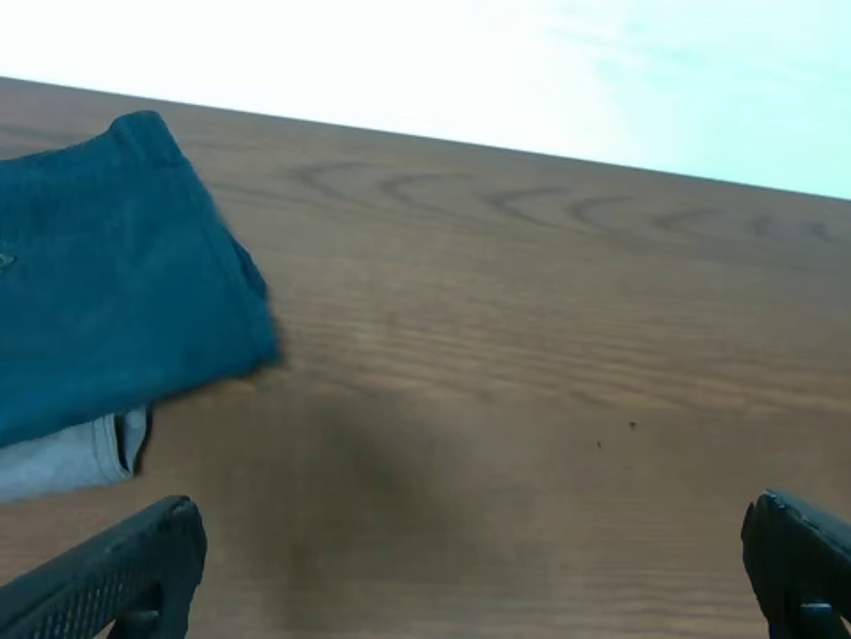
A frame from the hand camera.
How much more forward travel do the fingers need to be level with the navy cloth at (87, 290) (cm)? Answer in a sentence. To be level with the navy cloth at (87, 290), the gripper must still advance 25.6 centimeters.
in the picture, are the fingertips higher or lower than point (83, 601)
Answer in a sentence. The fingertips are higher in the picture.
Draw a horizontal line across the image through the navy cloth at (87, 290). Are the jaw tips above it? No.
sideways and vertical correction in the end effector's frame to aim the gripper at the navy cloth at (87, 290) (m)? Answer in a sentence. The alignment correction needed for the navy cloth at (87, 290) in the tool frame is 0.241 meters to the left and 0.067 meters down.
